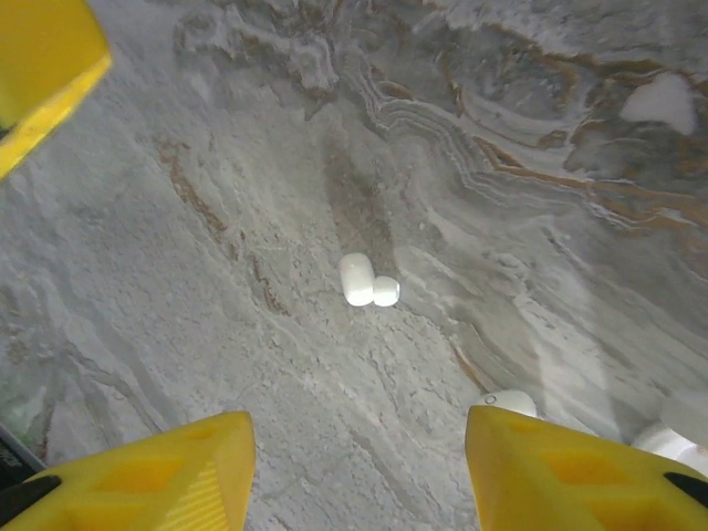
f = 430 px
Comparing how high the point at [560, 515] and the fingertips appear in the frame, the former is lower.
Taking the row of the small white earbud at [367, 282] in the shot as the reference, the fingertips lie below it.
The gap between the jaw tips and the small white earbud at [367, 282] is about 0.082m.
